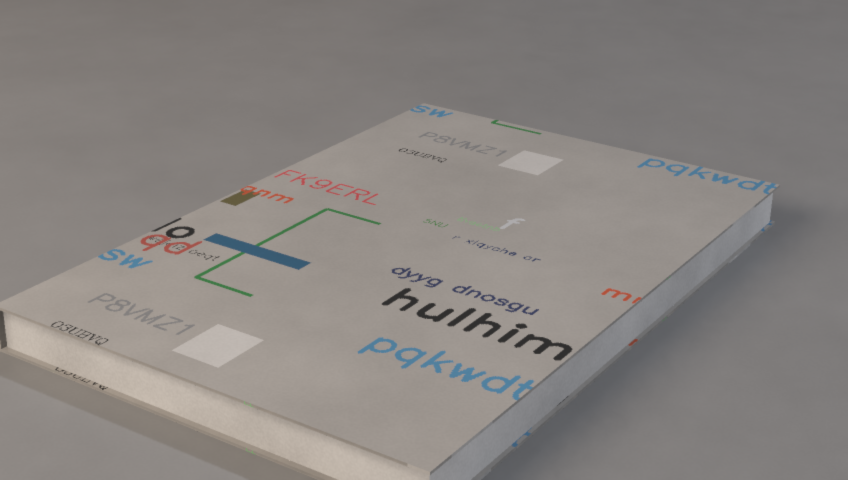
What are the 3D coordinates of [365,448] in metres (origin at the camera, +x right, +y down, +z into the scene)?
(-0.015, 0.054, 0.374)

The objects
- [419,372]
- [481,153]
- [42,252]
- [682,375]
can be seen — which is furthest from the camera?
[481,153]

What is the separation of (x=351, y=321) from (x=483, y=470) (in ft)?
0.23

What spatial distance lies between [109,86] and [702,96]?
0.28 m

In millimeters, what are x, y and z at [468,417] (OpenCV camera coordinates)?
(12, 48, 388)

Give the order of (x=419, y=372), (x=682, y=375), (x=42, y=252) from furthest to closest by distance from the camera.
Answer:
(x=42, y=252) > (x=682, y=375) > (x=419, y=372)

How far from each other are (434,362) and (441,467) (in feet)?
0.16

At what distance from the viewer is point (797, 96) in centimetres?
69.0

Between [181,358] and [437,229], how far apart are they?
12.0 centimetres

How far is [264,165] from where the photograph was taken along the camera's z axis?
599 millimetres

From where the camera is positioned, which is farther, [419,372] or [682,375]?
[682,375]

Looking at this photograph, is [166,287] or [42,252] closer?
[166,287]

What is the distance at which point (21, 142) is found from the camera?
24.43 inches

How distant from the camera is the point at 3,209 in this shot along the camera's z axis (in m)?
0.55

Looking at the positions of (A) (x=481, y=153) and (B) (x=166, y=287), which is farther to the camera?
(A) (x=481, y=153)

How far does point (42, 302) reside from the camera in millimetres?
447

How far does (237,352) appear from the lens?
1.376 feet

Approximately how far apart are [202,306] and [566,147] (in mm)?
190

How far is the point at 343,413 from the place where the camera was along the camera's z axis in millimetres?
389

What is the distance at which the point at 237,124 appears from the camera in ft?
2.12

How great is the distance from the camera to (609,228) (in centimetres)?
50.4

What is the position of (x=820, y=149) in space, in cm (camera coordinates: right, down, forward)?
(17.1, -3.9, 62.5)

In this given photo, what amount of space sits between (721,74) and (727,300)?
10.09 inches
